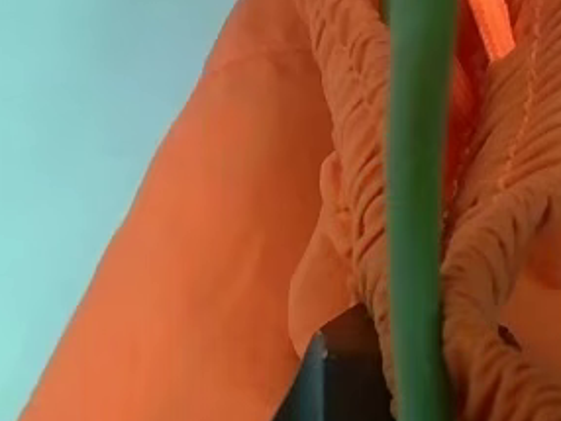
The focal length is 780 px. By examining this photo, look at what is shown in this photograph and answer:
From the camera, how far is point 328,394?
0.213 feet

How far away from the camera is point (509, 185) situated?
3.16 inches

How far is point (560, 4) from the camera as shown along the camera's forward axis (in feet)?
0.321

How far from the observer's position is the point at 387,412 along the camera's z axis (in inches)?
2.49

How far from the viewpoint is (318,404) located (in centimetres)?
6.4

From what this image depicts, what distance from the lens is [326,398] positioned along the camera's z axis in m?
0.065

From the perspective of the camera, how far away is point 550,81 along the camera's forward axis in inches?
3.58
